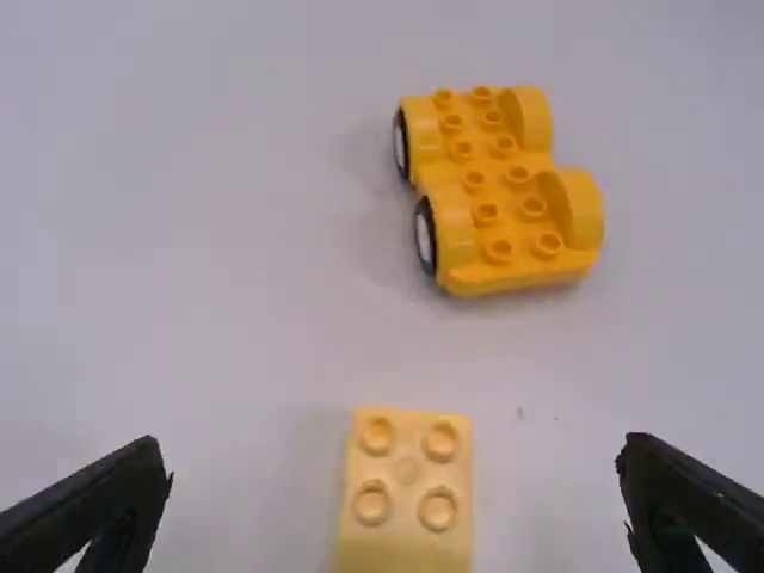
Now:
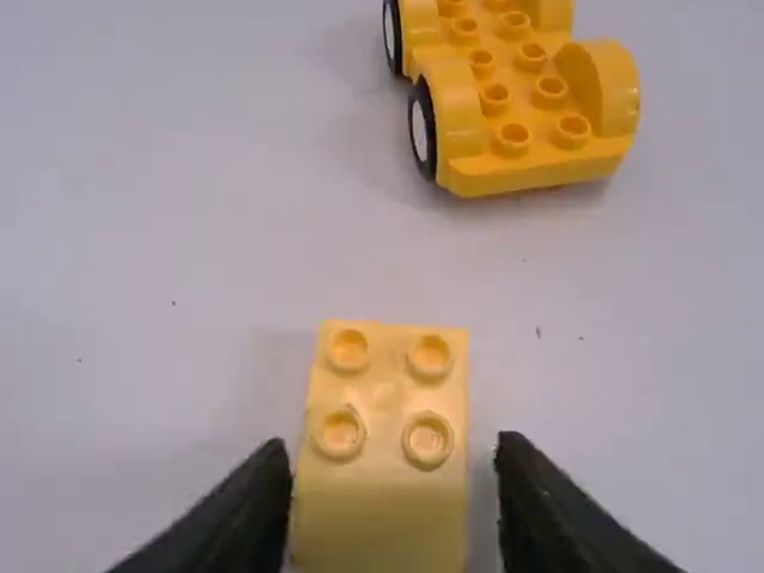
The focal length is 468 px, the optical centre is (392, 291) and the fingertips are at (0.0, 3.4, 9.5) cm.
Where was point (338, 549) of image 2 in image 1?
out of view
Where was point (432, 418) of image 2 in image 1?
[444, 491]
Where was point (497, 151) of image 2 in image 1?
[487, 260]
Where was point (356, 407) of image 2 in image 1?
[383, 481]
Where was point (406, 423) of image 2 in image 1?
[423, 495]
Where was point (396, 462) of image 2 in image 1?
[416, 527]
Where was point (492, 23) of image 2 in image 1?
[485, 144]
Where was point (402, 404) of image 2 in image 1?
[420, 479]
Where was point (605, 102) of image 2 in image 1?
[575, 224]
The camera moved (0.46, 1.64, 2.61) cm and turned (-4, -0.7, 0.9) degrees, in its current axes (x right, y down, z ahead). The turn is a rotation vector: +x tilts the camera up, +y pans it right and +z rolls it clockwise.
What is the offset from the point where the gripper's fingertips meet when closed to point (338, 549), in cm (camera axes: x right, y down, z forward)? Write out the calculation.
In image 1: out of view, so can't triangulate
Estimated depth: about 8.0 cm
Right of the camera = (x - centre x) * depth / focal length = (338 - 392) * 8.0 / 468 = -0.9 cm
Down from the camera = (y - centre y) * depth / focal length = (549 - 291) * 8.0 / 468 = 4.4 cm
From the fingertips = (right, down, depth) - fingertips = (-0.9, 4.4, 8.0) - (0.0, 3.4, 9.5) = (-0.9, 1.0, -1.5) cm
Between the fingers? yes
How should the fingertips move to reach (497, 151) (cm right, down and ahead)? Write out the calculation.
In image 1: (487, 260)
Lens distortion: small
Without the rotation = (487, 260) rotated by (4, 0.7, -0.9) degrees = (493, 225)
Disparity in y = 225 - 151 = 74 px
Pixels from centre = 225 - 291 = -66 px
Depth = (focal length * move down - pixels from centre * move ahead) / disparity = (468 * 1.64 - (-66) * 2.61) / 74 = (767.52 - (-172.26)) / 74 = 939.78 / 74 = 12.7 cm
Right of the camera = (x - centre x) * depth / focal length = (497 - 392) * 12.7 / 468 = 2.8 cm
Down from the camera = (y - centre y) * depth / focal length = (151 - 291) * 12.7 / 468 = -3.8 cm
From the fingertips = (right, down, depth) - fingertips = (2.8, -3.8, 12.7) - (0.0, 3.4, 9.5) = (2.8, -7.2, 3.2) cm
Between the fingers? no
